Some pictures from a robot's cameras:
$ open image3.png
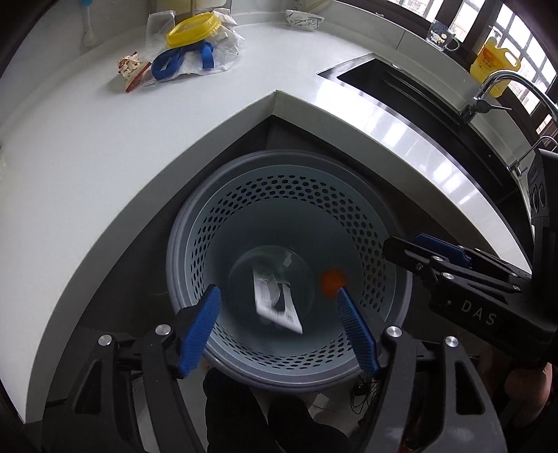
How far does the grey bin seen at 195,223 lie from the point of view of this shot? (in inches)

Approximately 8.4 inches

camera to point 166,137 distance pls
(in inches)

Approximately 5.9 inches

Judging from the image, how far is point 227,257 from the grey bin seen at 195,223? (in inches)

Approximately 6.1 inches

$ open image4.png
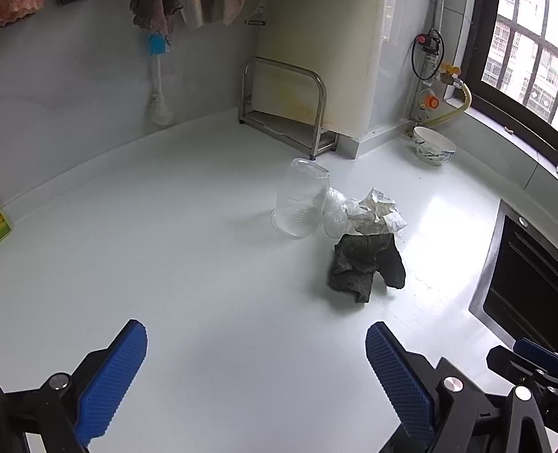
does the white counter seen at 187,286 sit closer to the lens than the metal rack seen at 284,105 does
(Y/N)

Y

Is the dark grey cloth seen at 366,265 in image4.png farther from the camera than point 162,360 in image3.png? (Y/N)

Y

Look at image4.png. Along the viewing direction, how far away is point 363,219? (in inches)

Approximately 13.2 inches

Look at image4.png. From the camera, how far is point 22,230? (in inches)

Approximately 13.0 inches

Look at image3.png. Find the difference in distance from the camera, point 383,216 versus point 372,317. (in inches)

Approximately 6.5 inches

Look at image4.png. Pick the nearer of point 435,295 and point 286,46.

Point 435,295

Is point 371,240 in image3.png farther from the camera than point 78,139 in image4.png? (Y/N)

N

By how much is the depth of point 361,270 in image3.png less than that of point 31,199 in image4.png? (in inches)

1.9 inches

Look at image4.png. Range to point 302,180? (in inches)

Approximately 13.6 inches

